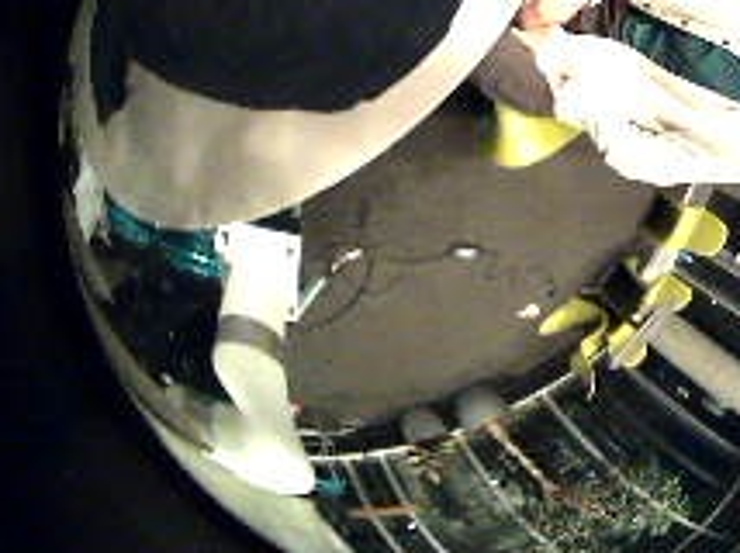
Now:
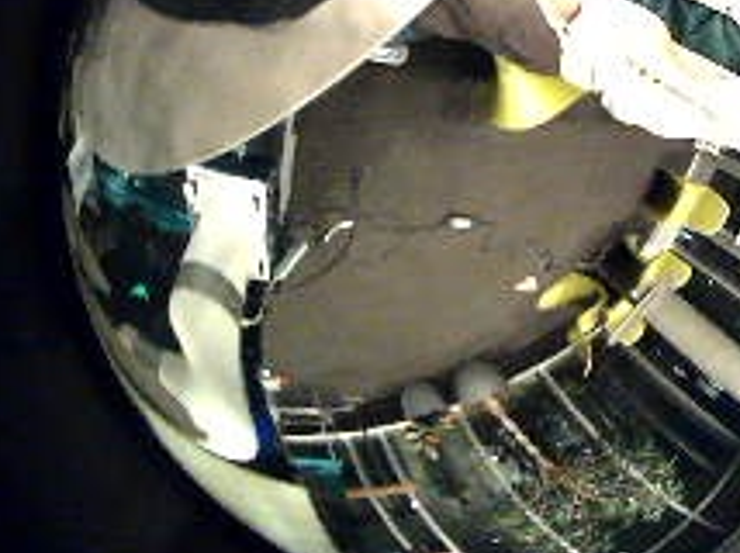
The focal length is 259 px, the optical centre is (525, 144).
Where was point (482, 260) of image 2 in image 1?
[485, 289]
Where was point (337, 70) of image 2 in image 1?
[386, 141]
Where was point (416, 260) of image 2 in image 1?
[422, 290]
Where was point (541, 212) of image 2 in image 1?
[543, 240]
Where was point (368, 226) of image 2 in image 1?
[375, 258]
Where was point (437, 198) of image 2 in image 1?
[441, 230]
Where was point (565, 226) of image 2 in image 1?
[566, 253]
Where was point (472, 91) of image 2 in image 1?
[473, 127]
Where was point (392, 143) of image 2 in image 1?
[401, 177]
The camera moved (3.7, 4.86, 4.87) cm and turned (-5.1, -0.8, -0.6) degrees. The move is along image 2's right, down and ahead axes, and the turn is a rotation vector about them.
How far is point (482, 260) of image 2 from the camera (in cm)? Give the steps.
Match in image 1: (485, 289)
Lens distortion: too large to triangulate
Estimated depth ≈ 157.7 cm
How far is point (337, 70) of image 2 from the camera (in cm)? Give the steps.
Match in image 1: (386, 141)
Lens distortion: too large to triangulate
Estimated depth ≈ 21.8 cm
